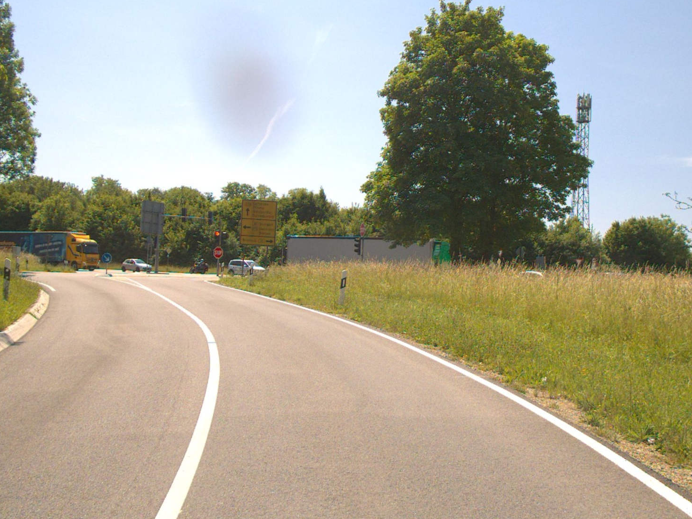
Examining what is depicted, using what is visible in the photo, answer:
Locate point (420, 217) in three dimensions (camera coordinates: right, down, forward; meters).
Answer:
(3.66, -1.98, 37.17)

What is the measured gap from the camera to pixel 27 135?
4355 centimetres

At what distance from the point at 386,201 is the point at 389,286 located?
15580 millimetres

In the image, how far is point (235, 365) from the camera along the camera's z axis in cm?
1023

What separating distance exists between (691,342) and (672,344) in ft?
1.18

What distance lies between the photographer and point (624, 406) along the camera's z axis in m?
7.17

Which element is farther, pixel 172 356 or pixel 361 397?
pixel 172 356

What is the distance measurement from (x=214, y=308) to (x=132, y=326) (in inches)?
172

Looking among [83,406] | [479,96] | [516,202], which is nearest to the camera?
[83,406]

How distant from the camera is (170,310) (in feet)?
62.2

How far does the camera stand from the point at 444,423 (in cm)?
683

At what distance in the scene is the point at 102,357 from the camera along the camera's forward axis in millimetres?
11146

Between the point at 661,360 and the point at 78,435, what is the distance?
8.12m

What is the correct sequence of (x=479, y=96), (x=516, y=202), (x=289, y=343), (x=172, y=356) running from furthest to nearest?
(x=516, y=202)
(x=479, y=96)
(x=289, y=343)
(x=172, y=356)

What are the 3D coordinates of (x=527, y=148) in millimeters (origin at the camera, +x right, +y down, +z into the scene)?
(9345, -5424, 38651)

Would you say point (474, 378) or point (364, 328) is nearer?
point (474, 378)

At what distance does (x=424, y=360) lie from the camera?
34.7 ft

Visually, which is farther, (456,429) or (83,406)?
(83,406)

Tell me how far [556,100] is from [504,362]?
36937 mm

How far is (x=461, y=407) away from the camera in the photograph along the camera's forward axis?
24.4 ft

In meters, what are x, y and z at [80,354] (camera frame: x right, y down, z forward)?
(-3.89, 1.32, 11.44)

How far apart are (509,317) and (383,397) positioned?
362 inches

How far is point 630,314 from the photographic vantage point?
12.9 meters
